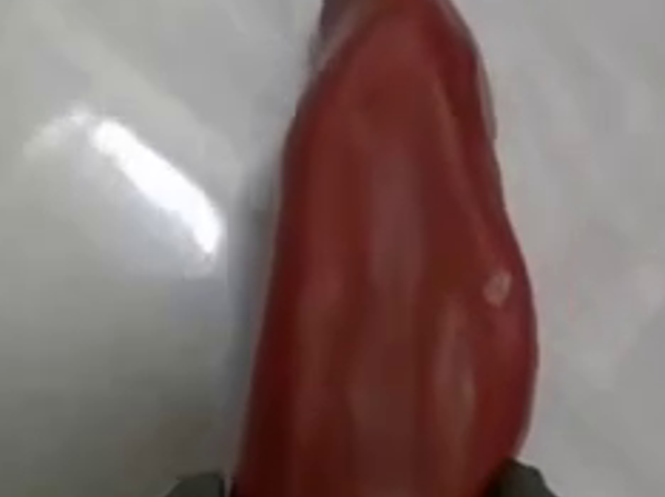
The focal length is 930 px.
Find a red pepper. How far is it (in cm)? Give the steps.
Pixel: (393, 381)
Endpoints: (255, 365), (528, 405)
Size in pixels = sqrt((528 - 255)^2 + (405 - 365)^2) = 276 px
Real size ≈ 3.1 cm
Distance from the camera = focal length * real size / size in pixels = 930 * 3.1 / 276 = 10.4 cm
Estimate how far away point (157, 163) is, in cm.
12.7
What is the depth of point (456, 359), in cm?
9.9
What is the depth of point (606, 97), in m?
0.135
